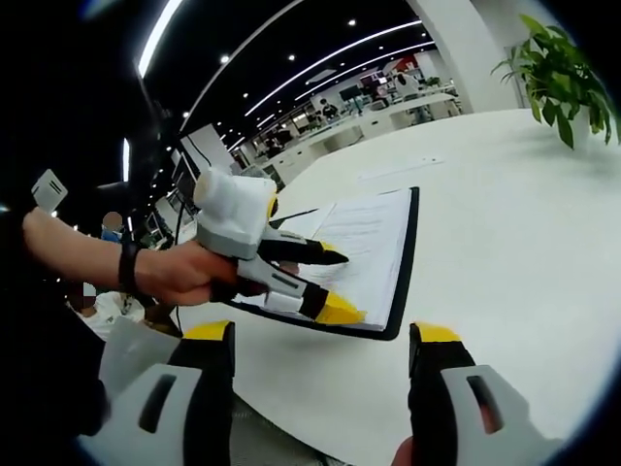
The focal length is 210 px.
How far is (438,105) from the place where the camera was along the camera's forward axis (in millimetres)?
3344

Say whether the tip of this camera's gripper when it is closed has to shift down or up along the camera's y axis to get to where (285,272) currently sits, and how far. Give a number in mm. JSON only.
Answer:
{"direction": "up", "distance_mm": 28}

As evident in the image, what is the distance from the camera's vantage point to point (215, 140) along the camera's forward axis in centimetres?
416.6

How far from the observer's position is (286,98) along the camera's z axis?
4.887 metres

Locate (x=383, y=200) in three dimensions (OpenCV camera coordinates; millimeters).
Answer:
(133, -75, 397)

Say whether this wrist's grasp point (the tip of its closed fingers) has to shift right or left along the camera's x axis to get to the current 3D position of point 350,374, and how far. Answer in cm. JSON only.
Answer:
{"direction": "right", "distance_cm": 2.9}

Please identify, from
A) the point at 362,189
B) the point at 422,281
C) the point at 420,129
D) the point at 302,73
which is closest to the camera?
the point at 422,281

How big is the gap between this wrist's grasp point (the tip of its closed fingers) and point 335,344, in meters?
0.104

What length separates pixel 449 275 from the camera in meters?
0.201

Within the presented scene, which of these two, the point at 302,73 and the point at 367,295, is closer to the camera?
the point at 367,295

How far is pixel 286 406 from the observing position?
165mm

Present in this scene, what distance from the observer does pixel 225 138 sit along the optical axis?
4.731m

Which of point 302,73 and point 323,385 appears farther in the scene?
point 302,73

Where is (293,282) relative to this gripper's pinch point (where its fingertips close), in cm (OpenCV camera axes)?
(-2.7, -2.0, 6.4)

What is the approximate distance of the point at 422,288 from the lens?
8.24 inches

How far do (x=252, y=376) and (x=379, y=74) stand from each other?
5573 mm

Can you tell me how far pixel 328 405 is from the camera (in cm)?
15.0

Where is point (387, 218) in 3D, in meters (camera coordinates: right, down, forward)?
(0.120, -0.032, 0.340)

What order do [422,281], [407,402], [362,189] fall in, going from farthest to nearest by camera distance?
[362,189] → [422,281] → [407,402]

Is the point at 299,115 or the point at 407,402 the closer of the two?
the point at 407,402

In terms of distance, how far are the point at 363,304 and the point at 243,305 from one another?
0.802 feet

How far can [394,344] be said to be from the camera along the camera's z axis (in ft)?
0.576

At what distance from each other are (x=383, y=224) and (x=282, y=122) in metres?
5.892

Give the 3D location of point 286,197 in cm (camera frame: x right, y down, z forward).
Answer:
(-12.8, -16.4, 81.9)

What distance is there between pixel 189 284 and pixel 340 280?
0.188 m

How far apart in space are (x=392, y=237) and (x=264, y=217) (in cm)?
19.8

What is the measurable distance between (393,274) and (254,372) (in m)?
0.221
